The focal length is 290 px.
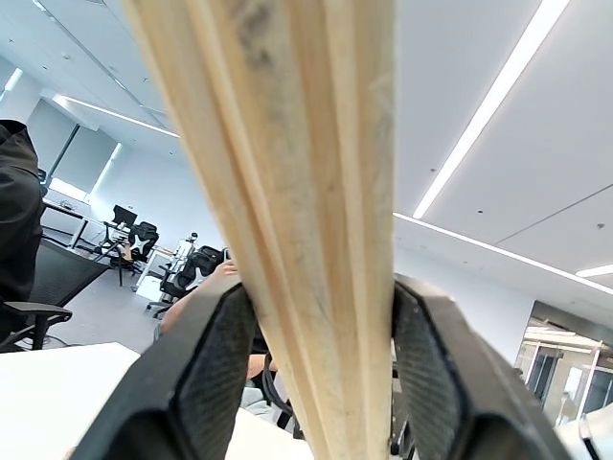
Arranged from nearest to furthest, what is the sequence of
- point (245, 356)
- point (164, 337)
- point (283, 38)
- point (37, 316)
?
point (283, 38)
point (164, 337)
point (245, 356)
point (37, 316)

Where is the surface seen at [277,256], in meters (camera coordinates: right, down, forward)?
(-0.009, 0.001, 0.070)

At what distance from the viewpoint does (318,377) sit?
9.4 cm

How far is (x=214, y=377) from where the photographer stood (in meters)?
0.065

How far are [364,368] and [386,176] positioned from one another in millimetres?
60

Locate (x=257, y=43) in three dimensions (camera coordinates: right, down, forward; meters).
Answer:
(-0.009, -0.031, 0.042)

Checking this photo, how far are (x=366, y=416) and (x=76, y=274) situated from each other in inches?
52.04

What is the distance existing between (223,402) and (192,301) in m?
0.026

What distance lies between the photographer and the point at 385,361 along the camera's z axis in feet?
0.308

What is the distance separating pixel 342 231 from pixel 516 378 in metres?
0.043

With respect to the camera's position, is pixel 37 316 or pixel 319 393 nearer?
pixel 319 393

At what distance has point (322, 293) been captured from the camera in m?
0.074

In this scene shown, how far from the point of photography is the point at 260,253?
72mm

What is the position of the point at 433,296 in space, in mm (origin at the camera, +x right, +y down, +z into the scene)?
(30, 11, 74)

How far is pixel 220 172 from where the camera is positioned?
0.201 feet

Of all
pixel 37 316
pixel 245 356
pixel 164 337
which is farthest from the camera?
pixel 37 316

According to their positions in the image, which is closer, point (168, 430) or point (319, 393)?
point (168, 430)

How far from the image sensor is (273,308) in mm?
82

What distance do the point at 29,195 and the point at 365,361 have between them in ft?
3.663

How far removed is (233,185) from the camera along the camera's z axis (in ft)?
0.205

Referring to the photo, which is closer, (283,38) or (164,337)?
(283,38)

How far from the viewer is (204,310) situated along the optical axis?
0.071m

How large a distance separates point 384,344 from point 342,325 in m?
0.018
